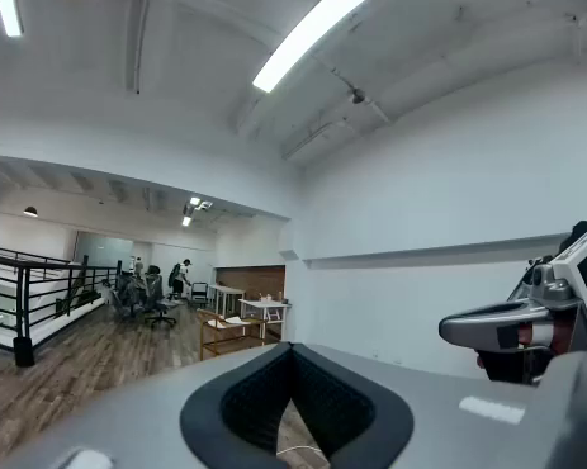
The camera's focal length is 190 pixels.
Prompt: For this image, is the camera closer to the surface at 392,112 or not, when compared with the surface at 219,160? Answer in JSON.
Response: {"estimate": true}

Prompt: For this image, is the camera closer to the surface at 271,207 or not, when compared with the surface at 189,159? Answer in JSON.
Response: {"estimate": false}

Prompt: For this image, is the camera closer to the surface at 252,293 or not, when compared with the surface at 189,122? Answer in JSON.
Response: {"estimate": false}

